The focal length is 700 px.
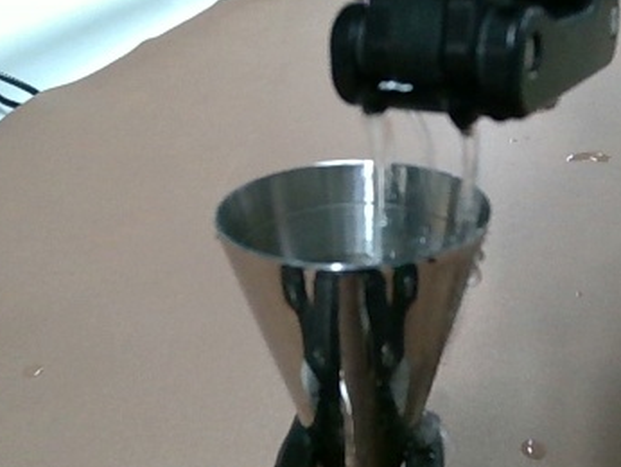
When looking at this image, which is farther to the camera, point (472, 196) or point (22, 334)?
point (22, 334)

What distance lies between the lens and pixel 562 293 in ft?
1.215

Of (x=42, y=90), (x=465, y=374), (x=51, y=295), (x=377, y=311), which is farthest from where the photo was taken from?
(x=42, y=90)

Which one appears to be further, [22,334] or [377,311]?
[22,334]

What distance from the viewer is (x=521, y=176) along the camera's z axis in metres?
0.488

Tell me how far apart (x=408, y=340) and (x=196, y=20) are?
0.803m

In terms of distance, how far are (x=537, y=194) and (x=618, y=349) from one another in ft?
0.524

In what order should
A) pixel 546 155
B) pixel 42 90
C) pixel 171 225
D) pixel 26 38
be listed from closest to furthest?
1. pixel 171 225
2. pixel 546 155
3. pixel 42 90
4. pixel 26 38

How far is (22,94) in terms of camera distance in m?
0.655

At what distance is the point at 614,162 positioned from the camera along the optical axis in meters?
0.503

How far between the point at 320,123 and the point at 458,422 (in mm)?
337

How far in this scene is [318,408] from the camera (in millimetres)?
121

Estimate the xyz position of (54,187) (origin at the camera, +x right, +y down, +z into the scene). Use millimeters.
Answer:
(-172, -32, 500)

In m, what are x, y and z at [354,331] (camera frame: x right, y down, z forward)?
(0.007, 0.015, 0.108)

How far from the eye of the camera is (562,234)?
42.2 centimetres

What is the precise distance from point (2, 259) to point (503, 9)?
37.3cm

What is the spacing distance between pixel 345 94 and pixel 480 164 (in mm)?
381

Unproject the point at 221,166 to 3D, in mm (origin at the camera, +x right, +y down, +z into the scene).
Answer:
(-63, -49, 519)

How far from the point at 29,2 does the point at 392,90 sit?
37.87 inches

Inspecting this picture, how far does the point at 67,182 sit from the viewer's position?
19.98 inches

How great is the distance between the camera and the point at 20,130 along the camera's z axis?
587mm

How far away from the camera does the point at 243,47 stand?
29.89 inches
